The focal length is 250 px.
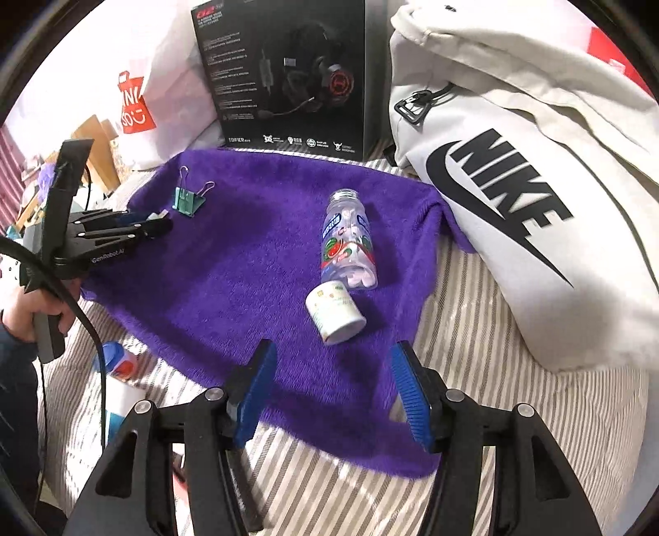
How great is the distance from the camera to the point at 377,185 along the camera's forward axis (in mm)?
209

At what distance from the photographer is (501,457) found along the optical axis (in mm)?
53

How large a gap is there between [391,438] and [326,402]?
0.175 feet

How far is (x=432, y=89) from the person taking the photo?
0.166m

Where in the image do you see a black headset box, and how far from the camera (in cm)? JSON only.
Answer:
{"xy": [288, 78], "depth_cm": 20.5}

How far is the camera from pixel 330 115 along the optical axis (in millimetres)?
235

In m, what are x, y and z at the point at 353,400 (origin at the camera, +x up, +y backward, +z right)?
(-0.074, -0.146, 0.012)

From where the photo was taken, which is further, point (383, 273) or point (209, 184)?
point (209, 184)

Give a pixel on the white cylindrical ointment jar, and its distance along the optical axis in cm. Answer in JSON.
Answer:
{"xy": [336, 311], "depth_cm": 14.9}

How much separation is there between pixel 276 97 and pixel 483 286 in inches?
11.49

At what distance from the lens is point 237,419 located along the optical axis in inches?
2.62

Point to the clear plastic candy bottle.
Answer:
[349, 243]

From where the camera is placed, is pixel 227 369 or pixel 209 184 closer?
pixel 227 369

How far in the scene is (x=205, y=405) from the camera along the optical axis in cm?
6.7

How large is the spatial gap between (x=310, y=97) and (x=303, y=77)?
2.5 cm

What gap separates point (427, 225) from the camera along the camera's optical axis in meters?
0.179

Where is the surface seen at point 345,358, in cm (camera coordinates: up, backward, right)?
(-5.1, -16.1, 0.7)

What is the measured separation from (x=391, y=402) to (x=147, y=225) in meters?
0.259

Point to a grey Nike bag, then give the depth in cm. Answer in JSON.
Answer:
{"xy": [536, 185], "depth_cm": 10.8}

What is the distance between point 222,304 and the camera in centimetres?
18.5

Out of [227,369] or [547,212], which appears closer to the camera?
[547,212]
